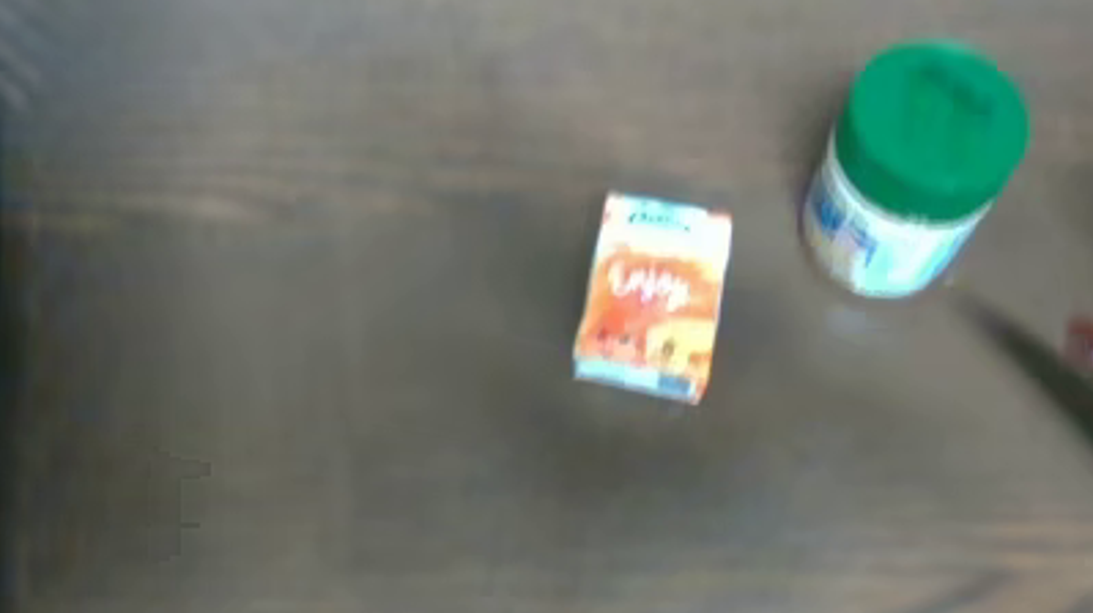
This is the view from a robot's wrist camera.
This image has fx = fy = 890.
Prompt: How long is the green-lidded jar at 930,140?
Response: approx. 9.7 cm

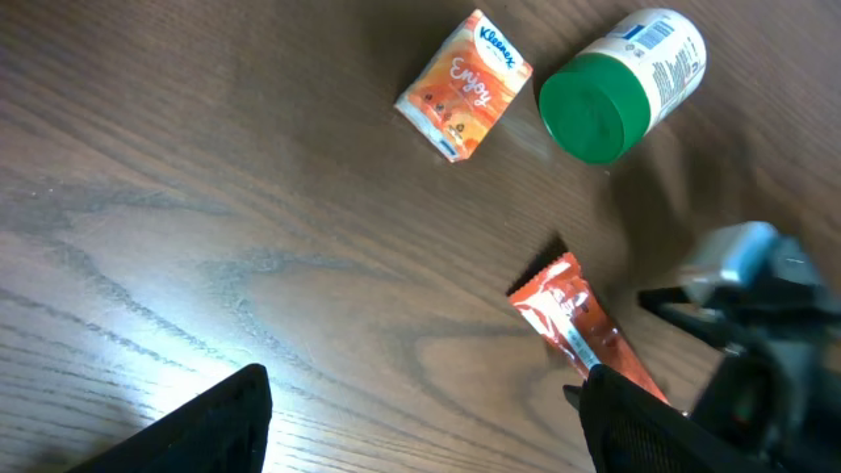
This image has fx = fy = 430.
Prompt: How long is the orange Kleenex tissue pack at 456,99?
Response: approx. 7.5 cm

